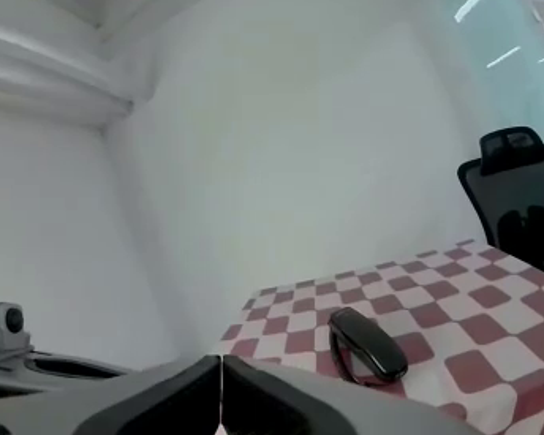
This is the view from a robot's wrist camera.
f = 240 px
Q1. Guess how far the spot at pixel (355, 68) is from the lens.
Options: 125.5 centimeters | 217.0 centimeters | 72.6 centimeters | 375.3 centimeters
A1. 125.5 centimeters

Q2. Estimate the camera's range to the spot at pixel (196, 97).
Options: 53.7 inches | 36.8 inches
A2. 53.7 inches

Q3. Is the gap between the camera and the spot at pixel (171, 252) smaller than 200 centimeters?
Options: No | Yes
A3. Yes

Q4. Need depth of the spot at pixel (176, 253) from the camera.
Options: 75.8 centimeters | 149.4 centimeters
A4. 149.4 centimeters

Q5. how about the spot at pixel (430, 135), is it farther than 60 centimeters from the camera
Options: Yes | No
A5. Yes

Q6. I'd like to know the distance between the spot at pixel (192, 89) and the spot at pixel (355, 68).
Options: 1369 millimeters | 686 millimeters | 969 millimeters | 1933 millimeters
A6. 969 millimeters

